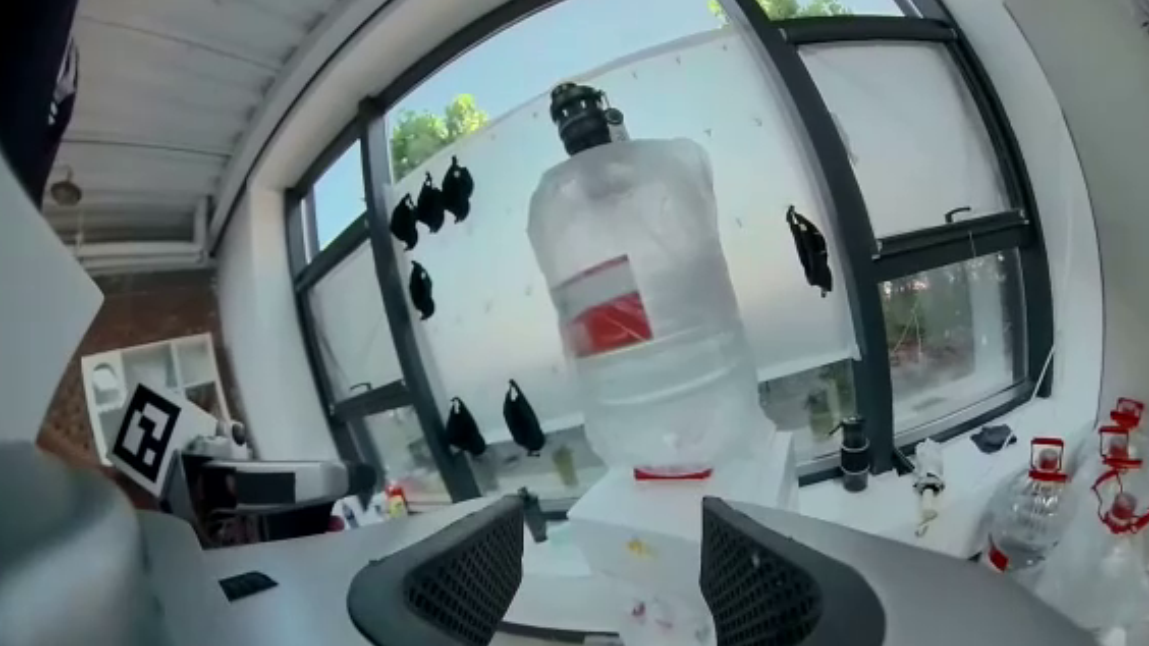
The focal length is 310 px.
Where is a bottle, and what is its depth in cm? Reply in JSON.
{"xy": [622, 219], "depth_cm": 33.2}
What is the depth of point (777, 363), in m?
0.911
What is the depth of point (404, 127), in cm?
113.4
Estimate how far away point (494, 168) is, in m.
1.043
